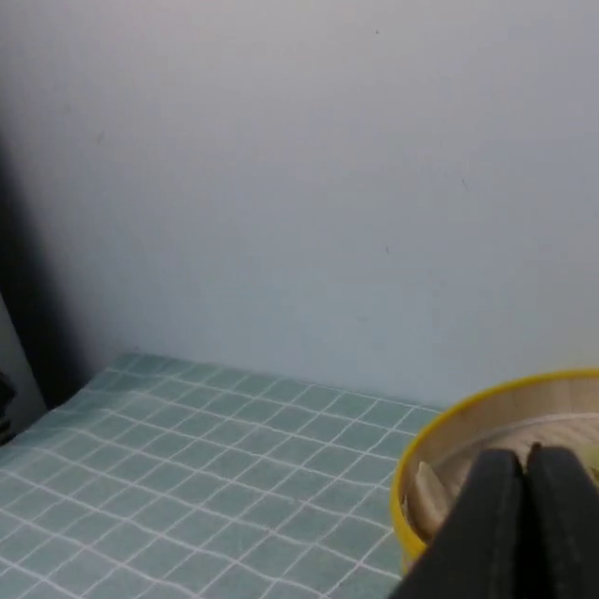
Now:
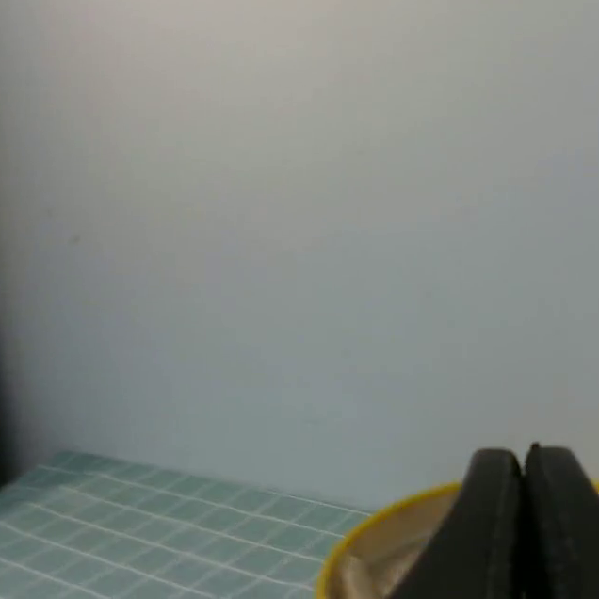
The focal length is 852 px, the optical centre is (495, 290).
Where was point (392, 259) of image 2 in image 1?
[437, 159]
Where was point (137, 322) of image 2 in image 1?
[187, 230]
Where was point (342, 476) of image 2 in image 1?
[403, 374]
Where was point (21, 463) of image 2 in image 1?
[94, 367]
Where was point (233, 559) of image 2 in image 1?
[306, 460]
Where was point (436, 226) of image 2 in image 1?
[481, 123]
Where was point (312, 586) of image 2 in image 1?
[387, 486]
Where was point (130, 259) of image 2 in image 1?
[173, 168]
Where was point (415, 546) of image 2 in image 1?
[481, 445]
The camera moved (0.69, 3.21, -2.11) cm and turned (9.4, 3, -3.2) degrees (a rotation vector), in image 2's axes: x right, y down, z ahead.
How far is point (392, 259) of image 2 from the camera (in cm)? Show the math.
Match in image 1: (437, 159)
Lens distortion: small
With the camera's turn undone = (437, 159) rotated by (-9.4, -3, 3.2) degrees = (396, 295)
Disparity in y = 295 - 259 = 36 px
Pixels from centre = 295 - 290 = 5 px
Depth = (focal length * move down - pixels from centre * move ahead) / disparity = (852 * 3.21 - 5 * (-2.11)) / 36 = (2734.92 - (-10.55)) / 36 = 2745.47 / 36 = 76.3 cm
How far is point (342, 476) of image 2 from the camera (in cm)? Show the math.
Match in image 1: (403, 374)
Lens distortion: small
With the camera's turn undone = (403, 374) rotated by (-9.4, -3, 3.2) degrees = (345, 513)
Disparity in y = 513 - 476 = 37 px
Pixels from centre = 513 - 290 = 223 px
Depth = (focal length * move down - pixels from centre * move ahead) / disparity = (852 * 3.21 - 223 * (-2.11)) / 37 = (2734.92 - (-470.53)) / 37 = 3205.45 / 37 = 86.6 cm
